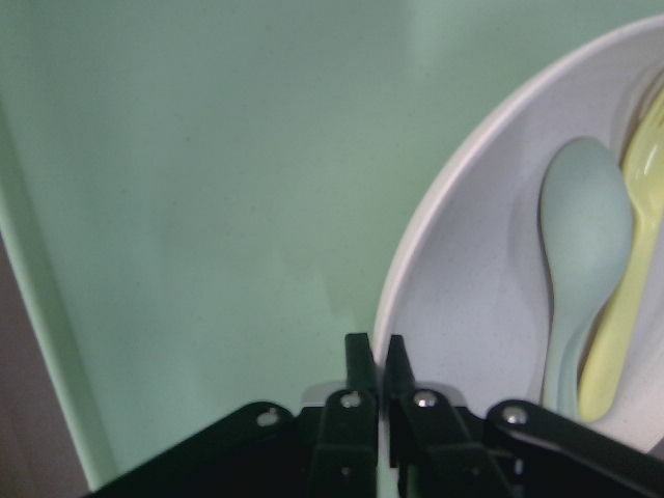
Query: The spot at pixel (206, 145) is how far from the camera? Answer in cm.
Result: approximately 15.6cm
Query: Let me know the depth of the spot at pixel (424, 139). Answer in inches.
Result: approximately 7.4in
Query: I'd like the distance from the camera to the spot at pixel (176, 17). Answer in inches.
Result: approximately 5.9in
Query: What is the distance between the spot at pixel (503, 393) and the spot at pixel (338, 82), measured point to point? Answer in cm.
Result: approximately 14.3cm
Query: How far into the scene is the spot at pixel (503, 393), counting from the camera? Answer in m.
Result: approximately 0.205m
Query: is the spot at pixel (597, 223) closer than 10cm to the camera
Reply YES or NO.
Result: NO
